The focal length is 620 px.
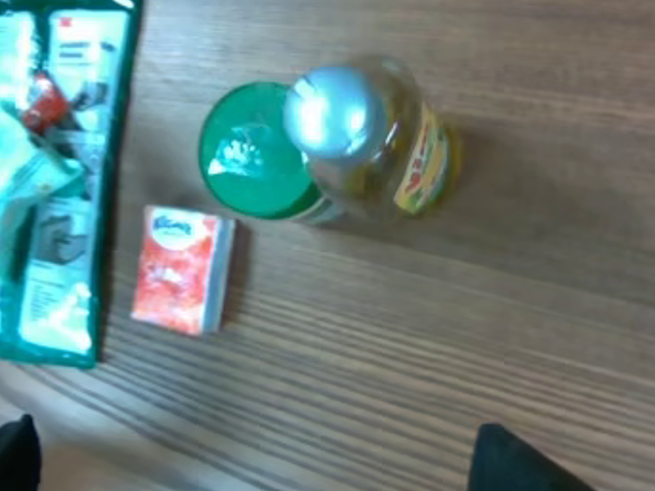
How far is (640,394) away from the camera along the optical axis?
324 millimetres

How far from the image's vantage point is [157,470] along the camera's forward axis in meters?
0.41

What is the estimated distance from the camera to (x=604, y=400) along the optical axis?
329 mm

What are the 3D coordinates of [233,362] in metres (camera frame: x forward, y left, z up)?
(0.391, 0.060, -0.074)

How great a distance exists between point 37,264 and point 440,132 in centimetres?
29.9

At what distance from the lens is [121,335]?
0.42 m

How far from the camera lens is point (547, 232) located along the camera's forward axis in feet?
1.10

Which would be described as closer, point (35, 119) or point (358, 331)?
point (358, 331)

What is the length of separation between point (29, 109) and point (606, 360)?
1.305 feet

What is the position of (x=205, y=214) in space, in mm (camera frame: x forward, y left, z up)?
(370, 75, 19)

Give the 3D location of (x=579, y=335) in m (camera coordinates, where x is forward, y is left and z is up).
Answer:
(0.332, -0.126, -0.045)

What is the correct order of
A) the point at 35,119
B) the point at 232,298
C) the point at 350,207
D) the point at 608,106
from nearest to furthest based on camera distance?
the point at 350,207, the point at 608,106, the point at 232,298, the point at 35,119

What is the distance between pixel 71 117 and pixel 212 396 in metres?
0.22

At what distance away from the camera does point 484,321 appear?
1.135 feet

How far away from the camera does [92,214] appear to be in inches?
16.15

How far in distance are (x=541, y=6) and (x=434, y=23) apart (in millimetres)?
55

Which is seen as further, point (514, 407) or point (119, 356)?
point (119, 356)

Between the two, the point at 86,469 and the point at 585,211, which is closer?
the point at 585,211

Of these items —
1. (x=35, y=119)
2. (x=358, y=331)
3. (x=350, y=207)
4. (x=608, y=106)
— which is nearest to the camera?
(x=350, y=207)

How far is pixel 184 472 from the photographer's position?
40.2cm

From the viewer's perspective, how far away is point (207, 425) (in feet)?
1.30

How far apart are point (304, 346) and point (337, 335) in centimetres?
2.2

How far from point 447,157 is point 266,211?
101 millimetres
